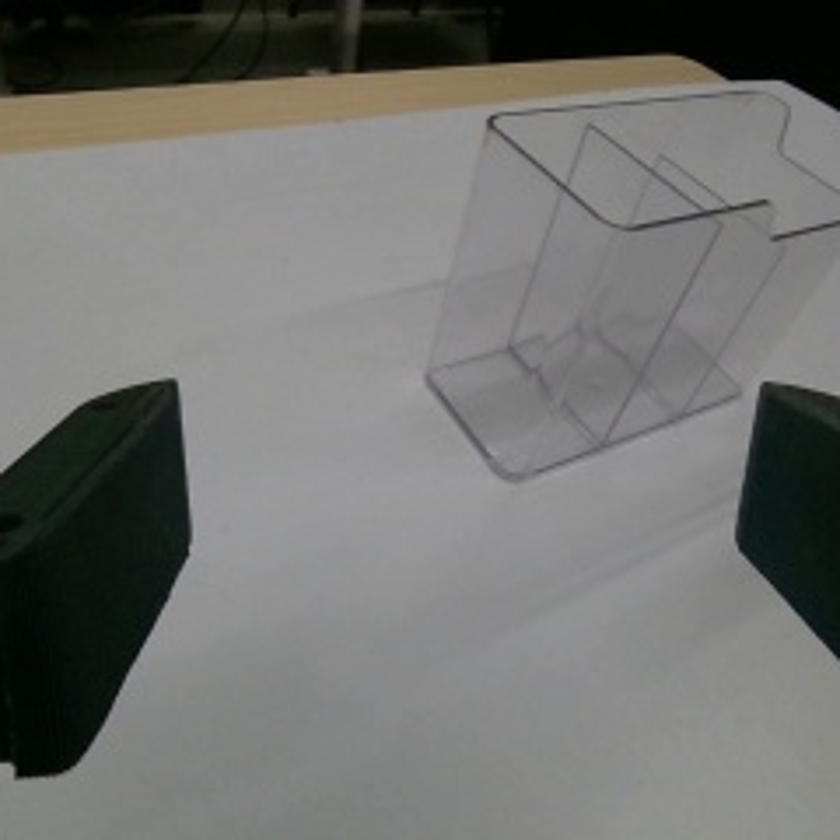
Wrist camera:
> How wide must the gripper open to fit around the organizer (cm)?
14.2 centimetres
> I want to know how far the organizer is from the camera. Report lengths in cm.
19.5 centimetres
